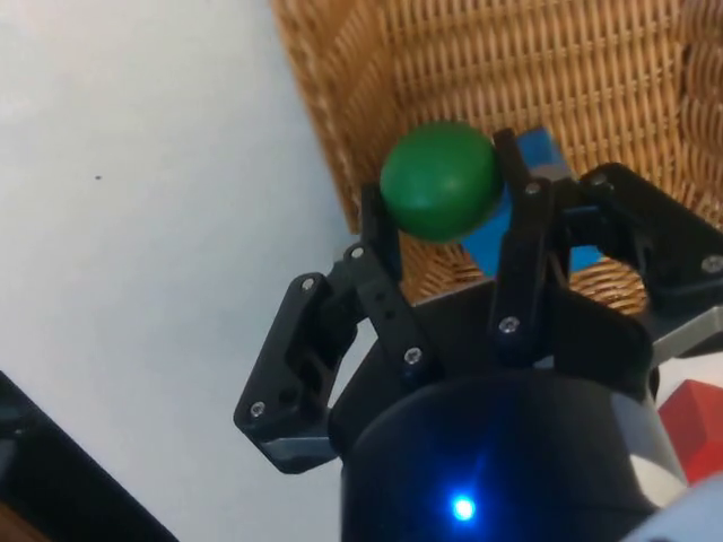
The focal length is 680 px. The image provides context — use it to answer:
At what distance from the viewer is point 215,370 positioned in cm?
48.9

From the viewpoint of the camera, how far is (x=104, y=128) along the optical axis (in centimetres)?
36.5

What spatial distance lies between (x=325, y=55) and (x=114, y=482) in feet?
1.531

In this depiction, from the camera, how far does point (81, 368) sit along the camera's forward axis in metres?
0.498

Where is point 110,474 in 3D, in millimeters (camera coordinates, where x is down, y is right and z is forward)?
(163, -216, 590)

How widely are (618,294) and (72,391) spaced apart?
0.390 metres

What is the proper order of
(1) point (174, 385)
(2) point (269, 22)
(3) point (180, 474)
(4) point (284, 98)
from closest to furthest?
1. (2) point (269, 22)
2. (4) point (284, 98)
3. (1) point (174, 385)
4. (3) point (180, 474)

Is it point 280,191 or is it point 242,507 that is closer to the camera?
point 280,191

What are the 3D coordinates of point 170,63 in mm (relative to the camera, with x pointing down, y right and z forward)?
(-107, -95, 338)

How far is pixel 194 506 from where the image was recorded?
613 mm

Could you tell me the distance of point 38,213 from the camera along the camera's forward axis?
0.406 meters

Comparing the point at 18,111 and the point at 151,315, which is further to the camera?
the point at 151,315

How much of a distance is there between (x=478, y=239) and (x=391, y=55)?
92 mm

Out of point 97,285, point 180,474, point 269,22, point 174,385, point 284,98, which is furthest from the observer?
point 180,474

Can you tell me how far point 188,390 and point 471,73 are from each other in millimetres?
314

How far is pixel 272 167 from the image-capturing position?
373 mm

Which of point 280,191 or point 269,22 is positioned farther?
point 280,191

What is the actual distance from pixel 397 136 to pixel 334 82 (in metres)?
0.061

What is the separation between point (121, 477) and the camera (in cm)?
59.0

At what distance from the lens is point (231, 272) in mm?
425

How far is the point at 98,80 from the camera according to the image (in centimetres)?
34.7

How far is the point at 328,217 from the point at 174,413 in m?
0.228

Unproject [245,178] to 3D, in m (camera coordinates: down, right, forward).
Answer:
(-0.057, -0.065, 0.379)
